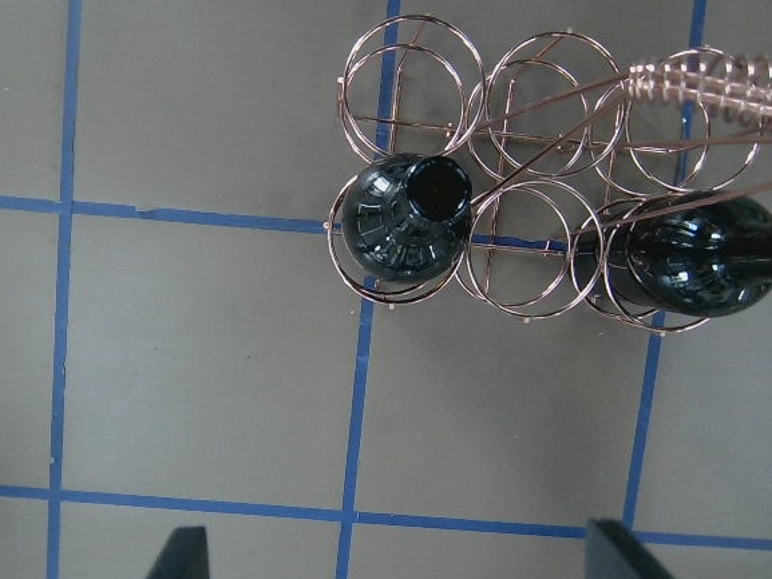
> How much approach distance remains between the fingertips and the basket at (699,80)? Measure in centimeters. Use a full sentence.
In the gripper's forward direction, the gap from the tips to the basket at (699,80) measures 2.4 cm.
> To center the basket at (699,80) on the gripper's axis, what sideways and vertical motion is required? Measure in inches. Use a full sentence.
In the end effector's frame, pointing the fingers straight at the basket at (699,80) calls for a shift of 3.4 in right and 4.8 in up.
